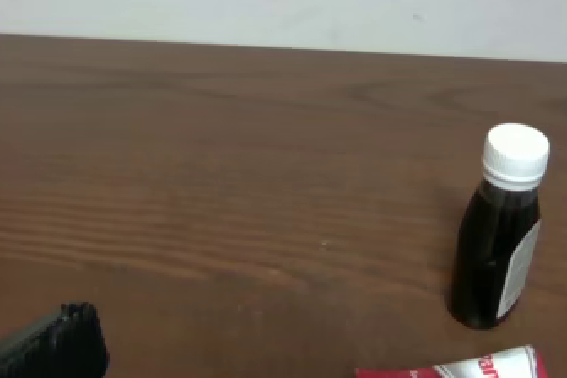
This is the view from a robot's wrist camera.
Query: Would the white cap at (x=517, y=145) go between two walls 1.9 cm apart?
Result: no
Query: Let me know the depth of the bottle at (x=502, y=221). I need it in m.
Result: 0.268 m
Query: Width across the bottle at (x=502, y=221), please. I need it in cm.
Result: 3.8 cm
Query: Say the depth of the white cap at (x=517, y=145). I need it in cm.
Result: 25.6 cm
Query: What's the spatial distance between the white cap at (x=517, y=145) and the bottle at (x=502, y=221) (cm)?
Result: 3.9 cm
